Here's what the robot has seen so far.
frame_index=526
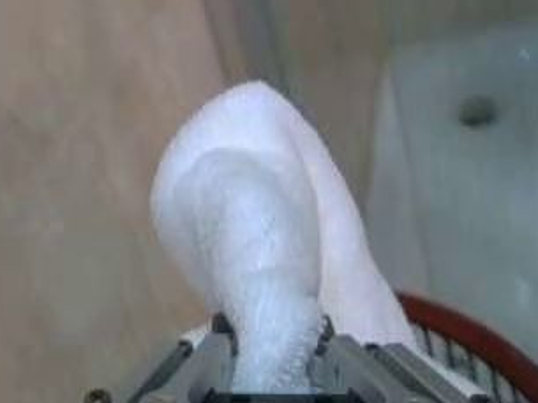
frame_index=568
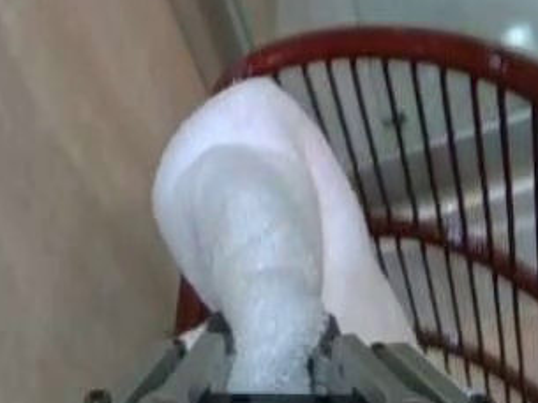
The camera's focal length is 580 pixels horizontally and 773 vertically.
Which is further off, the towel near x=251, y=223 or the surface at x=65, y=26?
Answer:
the surface at x=65, y=26
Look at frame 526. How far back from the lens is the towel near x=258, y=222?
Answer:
~186 mm
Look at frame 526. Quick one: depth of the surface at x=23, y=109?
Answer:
~260 mm
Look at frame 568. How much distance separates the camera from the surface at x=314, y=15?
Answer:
~467 mm
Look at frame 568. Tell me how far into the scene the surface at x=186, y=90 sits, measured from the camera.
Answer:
~403 mm
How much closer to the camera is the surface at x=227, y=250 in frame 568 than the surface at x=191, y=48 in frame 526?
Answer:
227 mm
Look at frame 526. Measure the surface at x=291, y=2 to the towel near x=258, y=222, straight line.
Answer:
~306 mm
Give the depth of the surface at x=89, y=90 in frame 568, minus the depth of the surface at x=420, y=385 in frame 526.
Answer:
137 mm
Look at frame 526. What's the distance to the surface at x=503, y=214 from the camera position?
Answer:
~512 mm
